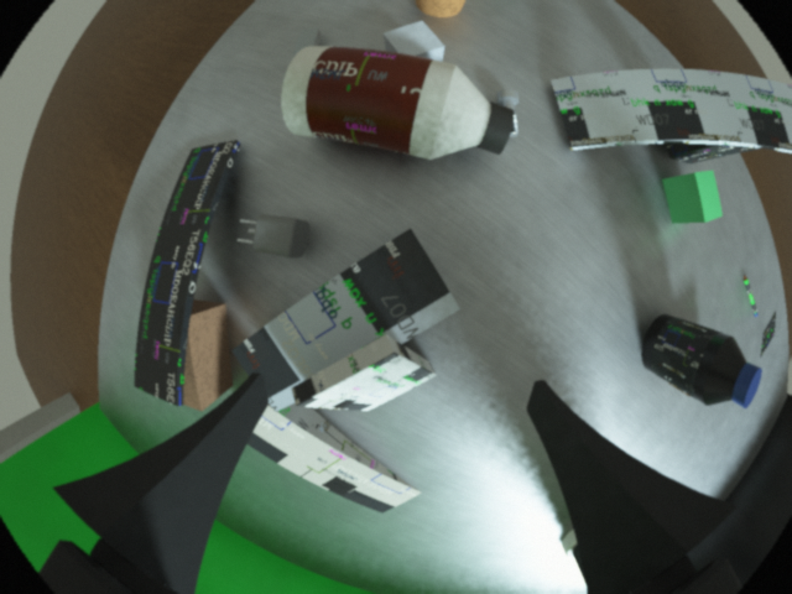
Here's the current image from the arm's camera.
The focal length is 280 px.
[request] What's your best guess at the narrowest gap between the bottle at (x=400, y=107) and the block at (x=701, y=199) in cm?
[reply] 17.0
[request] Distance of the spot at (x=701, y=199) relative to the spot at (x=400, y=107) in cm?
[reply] 24.2
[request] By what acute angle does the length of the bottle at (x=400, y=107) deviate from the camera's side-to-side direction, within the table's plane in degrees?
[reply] 15
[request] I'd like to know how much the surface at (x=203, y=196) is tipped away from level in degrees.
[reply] 20
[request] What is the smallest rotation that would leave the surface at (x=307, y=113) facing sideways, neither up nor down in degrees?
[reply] 36
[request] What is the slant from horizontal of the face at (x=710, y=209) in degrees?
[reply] 0
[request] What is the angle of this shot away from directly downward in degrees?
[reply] 10
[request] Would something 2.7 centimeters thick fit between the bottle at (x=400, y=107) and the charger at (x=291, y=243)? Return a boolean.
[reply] True
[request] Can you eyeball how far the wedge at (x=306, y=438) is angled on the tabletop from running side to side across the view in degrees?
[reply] 46
